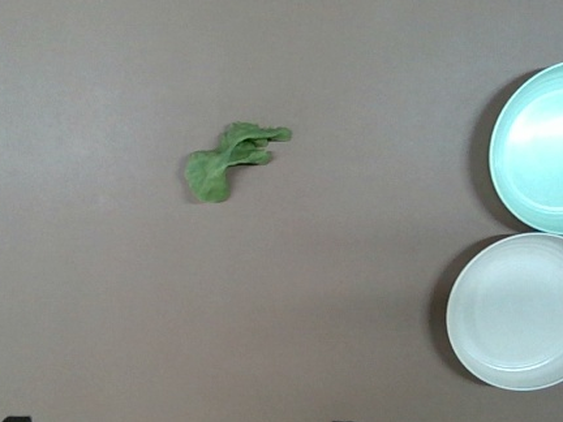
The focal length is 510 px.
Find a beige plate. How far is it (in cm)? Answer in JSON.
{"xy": [528, 310], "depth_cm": 62.5}
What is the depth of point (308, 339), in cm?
64.5
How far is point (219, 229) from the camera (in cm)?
62.6
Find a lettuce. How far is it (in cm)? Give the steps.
Pixel: (233, 159)
Edge pixels: (191, 191), (265, 127)
Size in pixels = sqrt((265 - 191)^2 + (191 - 127)^2) = 98 px
True size ≈ 11.4 cm
Depth = focal length * true size / size in pixels = 510 * 11.4 / 98 = 59.3 cm
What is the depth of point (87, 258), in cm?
63.7
